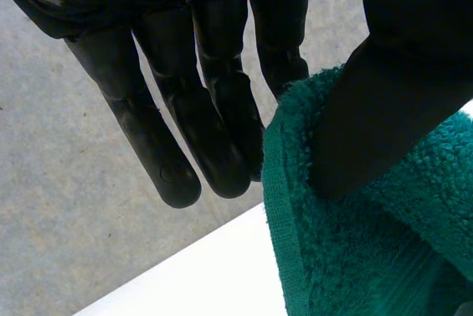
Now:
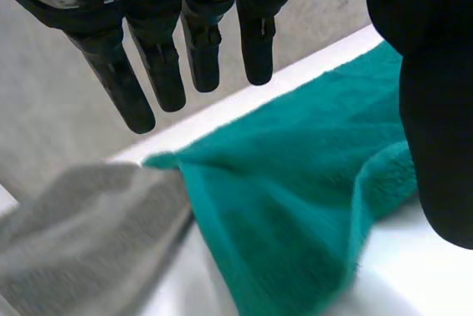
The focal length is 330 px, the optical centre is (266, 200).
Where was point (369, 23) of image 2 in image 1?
hidden
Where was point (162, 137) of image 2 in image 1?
[108, 302]
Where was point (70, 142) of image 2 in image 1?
out of view
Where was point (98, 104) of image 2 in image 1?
[40, 272]
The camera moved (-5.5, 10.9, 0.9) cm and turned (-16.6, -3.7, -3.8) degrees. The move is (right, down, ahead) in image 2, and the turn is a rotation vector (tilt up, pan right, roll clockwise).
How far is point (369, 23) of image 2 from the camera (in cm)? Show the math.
Same point in image 1: hidden, so can't triangulate
Depth ≈ 74.4 cm
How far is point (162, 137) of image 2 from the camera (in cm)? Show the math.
Same point in image 1: (108, 302)
Lens distortion: small
Without the rotation = (108, 302) rotated by (16.6, 3.7, 3.8) degrees = (136, 193)
Shift in y = 193 − 137 = 56 px
Pixels from centre = 193 − 200 = -7 px
Depth = (focal length × move down − pixels from centre × move ahead) / shift = (330 × 10.9 − (-7) × 0.9) / 56 = (3597 − (-6.3)) / 56 = 3603.3 / 56 = 64.3 cm
